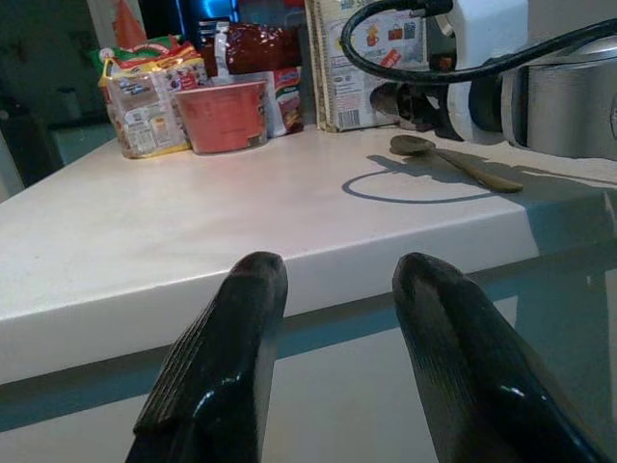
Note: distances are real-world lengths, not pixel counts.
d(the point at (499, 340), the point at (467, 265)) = 18.2 centimetres
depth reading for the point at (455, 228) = 22.4 centimetres
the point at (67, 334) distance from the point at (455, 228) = 21.0 centimetres
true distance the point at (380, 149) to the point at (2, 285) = 35.7 centimetres
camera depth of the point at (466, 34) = 22.9 centimetres
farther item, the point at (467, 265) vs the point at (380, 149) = The point at (380, 149)
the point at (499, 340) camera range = 6.4 centimetres
